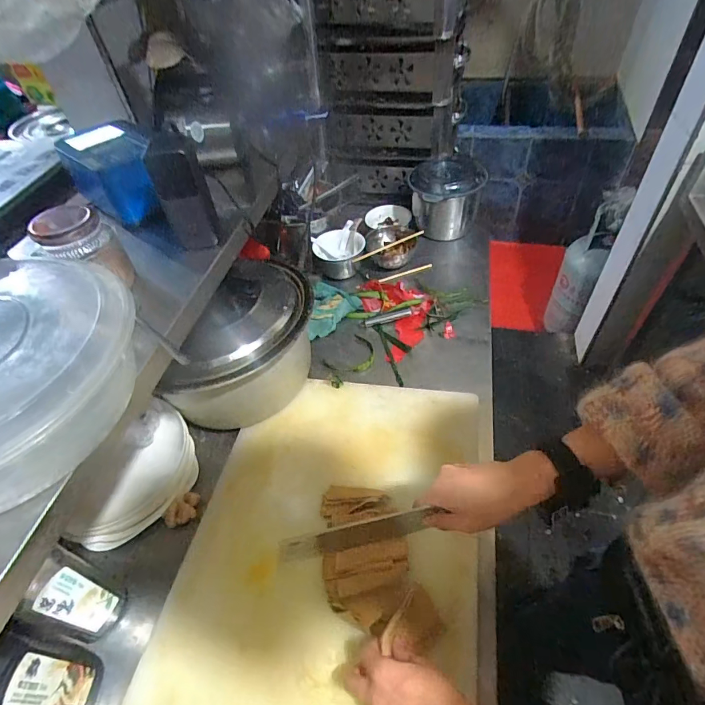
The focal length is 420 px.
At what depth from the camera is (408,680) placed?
406mm

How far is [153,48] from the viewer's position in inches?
35.42

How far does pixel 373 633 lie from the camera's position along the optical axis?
49.7 cm

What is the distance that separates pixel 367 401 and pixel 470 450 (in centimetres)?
18.8

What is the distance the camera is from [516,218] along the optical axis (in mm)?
2306

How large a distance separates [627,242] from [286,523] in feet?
4.667

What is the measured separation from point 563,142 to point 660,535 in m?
2.379

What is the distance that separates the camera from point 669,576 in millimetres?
321

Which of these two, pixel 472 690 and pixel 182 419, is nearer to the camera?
pixel 472 690

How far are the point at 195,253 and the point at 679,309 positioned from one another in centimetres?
139.5

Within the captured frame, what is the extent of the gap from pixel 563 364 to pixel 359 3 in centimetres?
136.4

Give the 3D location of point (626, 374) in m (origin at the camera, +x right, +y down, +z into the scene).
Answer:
(0.269, 0.021, 0.413)

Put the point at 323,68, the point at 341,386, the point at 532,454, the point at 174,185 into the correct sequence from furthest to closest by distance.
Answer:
the point at 323,68 → the point at 341,386 → the point at 174,185 → the point at 532,454

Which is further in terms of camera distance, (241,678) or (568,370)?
(568,370)

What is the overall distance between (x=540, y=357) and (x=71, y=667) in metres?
1.672

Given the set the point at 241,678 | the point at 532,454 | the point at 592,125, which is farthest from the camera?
the point at 592,125

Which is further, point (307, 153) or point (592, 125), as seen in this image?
point (592, 125)

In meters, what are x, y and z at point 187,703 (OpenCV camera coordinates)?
(-0.186, 0.395, 0.473)

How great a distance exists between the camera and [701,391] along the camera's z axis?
1.176ft

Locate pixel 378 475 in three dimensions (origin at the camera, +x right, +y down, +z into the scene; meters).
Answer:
(0.041, 0.197, 0.675)

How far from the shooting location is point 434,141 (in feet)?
3.774

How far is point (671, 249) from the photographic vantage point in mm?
1203

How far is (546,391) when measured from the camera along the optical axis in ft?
5.390
